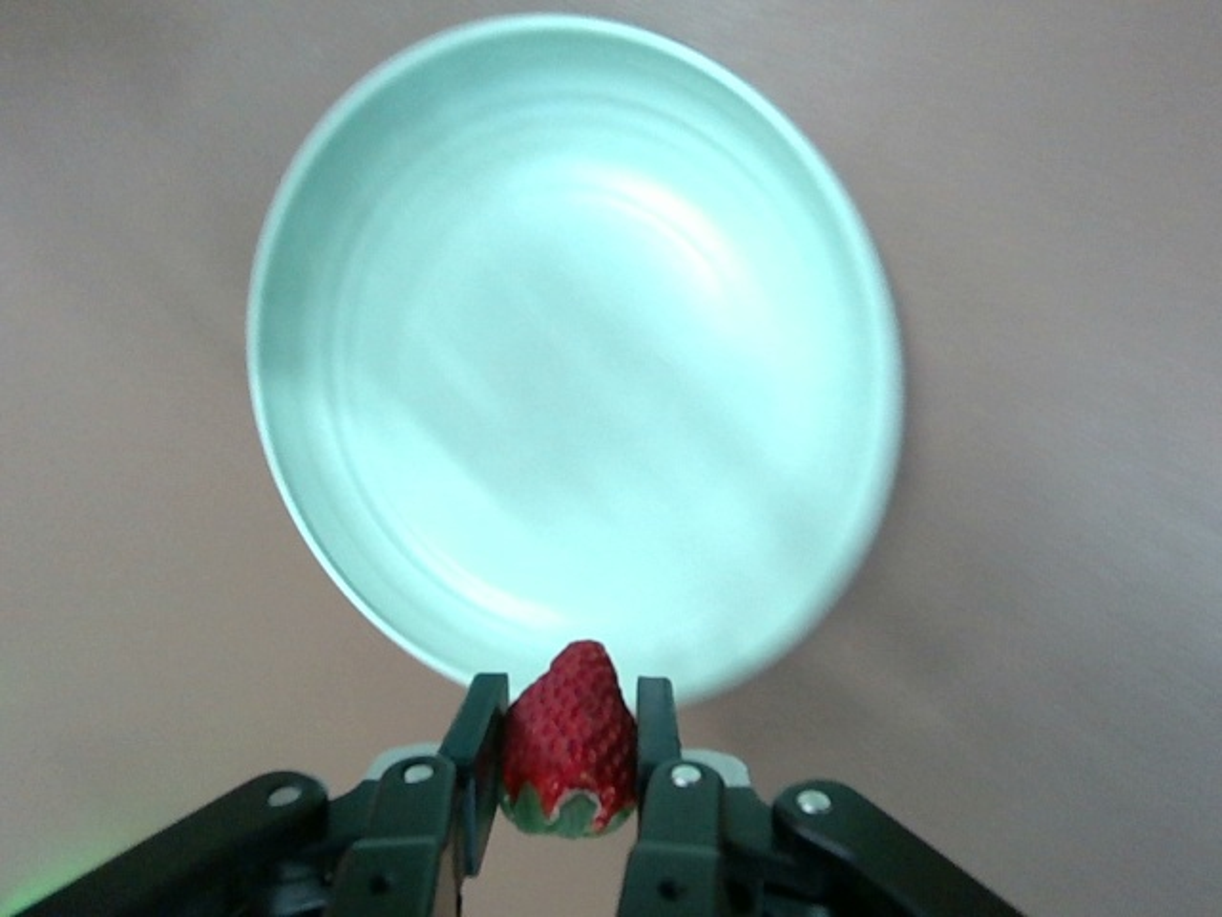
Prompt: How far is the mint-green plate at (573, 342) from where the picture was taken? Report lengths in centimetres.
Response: 23cm

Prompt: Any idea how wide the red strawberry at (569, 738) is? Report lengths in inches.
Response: 1in

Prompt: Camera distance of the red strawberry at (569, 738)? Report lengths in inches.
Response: 5in

